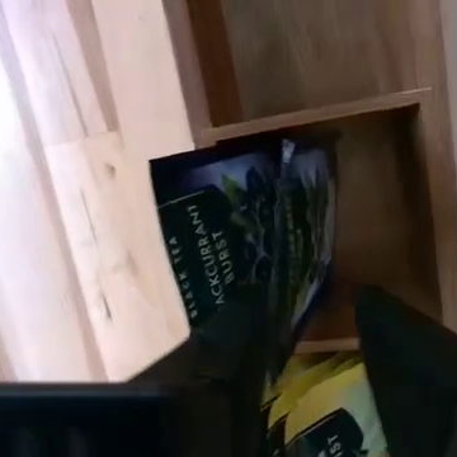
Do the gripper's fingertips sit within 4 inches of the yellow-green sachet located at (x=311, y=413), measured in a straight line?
Yes.
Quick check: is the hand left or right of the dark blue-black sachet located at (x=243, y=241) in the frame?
Right.
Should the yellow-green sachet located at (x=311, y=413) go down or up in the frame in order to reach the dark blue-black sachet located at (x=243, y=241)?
Up.
